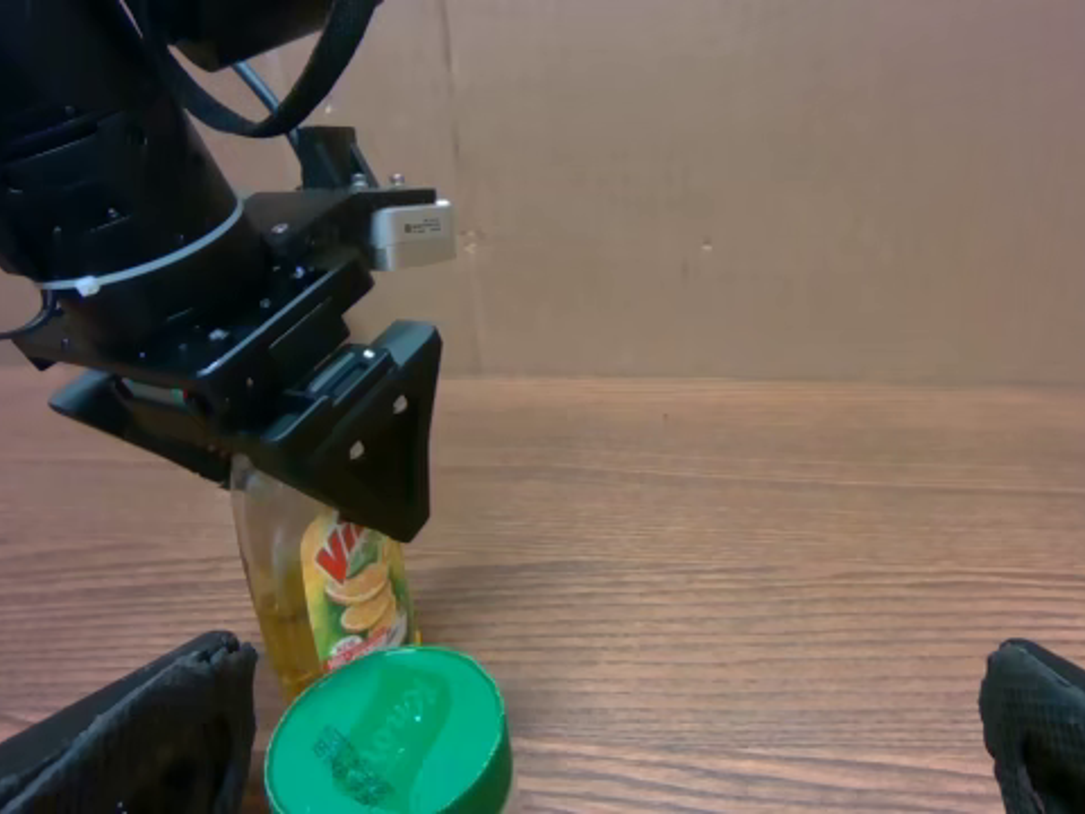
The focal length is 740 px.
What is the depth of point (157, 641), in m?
0.355
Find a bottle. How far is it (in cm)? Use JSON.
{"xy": [319, 564], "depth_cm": 26.9}
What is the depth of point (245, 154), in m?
0.582
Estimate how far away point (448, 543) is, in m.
0.424
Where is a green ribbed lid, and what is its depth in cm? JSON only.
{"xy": [392, 738], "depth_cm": 20.6}
